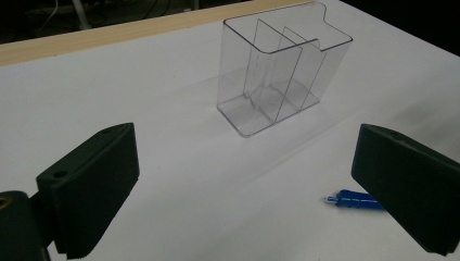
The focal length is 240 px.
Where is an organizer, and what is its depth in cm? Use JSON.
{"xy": [288, 82], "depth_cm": 21.9}
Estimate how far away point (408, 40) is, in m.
0.46
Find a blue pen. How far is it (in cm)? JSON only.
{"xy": [348, 198], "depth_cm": 20.7}
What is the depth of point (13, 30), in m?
1.21
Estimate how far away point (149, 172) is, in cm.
21.5
